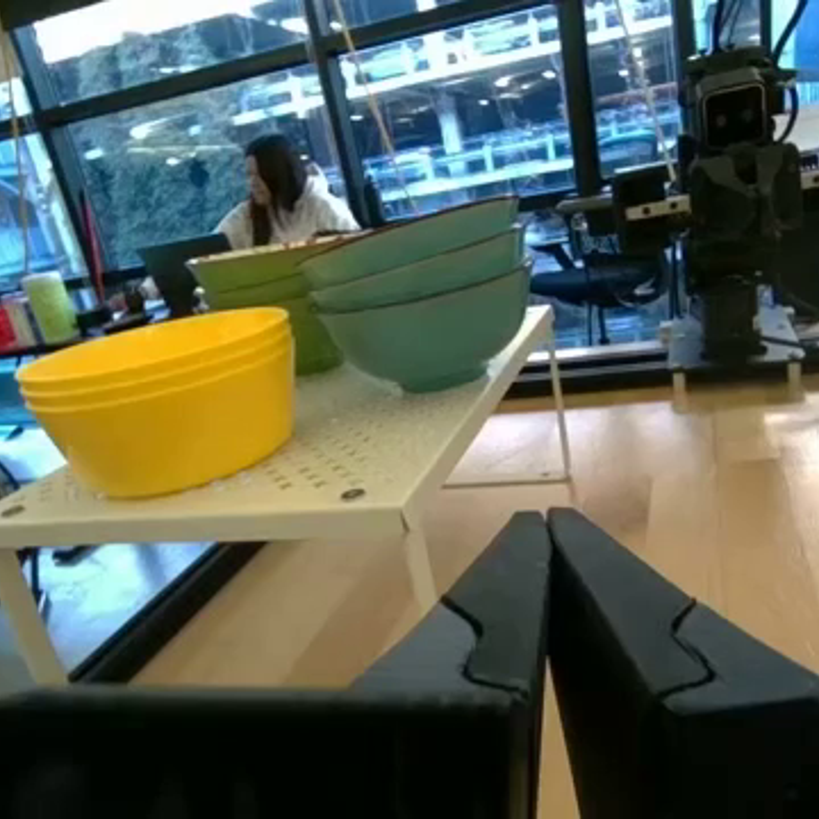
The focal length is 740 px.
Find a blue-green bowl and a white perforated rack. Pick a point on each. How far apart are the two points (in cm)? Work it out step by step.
Blue-green bowl: at (490, 258), depth ≈ 34.2 cm
White perforated rack: at (353, 474), depth ≈ 29.8 cm
Difference across the image ≈ 11.2 cm
Depth difference = 34.2 − 29.8 = 4.4 cm
Total distance = √(difference across the image² + depth difference²) = √(11.2² + 4.4²) = 12.0 cm
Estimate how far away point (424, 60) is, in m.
3.05
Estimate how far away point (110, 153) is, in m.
3.40
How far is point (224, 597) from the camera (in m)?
0.50
